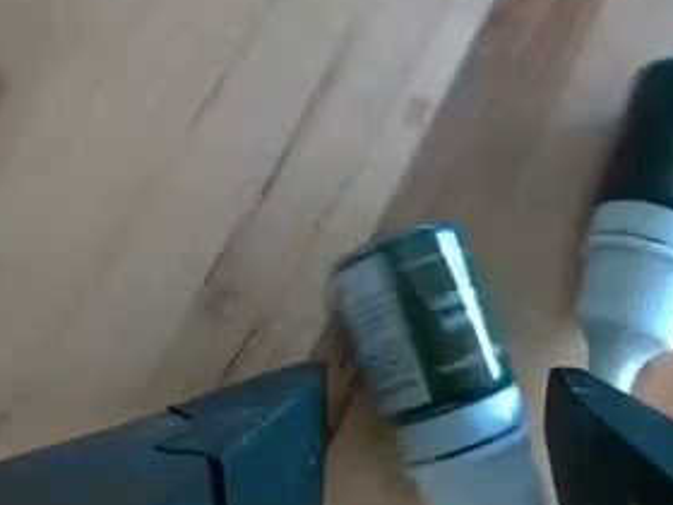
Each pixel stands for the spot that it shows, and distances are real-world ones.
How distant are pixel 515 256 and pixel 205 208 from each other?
46 millimetres

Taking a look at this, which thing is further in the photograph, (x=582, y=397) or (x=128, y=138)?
(x=128, y=138)

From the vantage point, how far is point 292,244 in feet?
0.37

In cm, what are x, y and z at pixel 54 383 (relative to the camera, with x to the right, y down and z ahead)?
(-3.8, 1.8, 10.6)

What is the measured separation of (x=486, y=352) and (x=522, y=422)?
1.1 centimetres

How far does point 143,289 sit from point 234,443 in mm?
41

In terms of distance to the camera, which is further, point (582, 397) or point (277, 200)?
point (277, 200)

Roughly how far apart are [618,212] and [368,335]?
0.04m

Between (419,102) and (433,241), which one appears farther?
(419,102)

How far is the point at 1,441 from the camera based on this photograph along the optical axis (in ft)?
0.34

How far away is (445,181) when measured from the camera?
0.12 meters

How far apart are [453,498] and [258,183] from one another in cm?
5.1

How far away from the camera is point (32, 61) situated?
0.375ft

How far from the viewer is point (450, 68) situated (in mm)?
121

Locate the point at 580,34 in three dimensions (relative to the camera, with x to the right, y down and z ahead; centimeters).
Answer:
(3.9, -3.5, 12.4)

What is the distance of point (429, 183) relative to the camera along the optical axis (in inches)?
4.58

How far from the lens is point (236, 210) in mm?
113

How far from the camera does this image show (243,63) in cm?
11.7

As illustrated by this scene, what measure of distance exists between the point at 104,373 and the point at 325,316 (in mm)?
31

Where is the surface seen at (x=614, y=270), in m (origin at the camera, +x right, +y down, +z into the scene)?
(0.038, 0.002, 0.105)

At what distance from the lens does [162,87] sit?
0.379ft
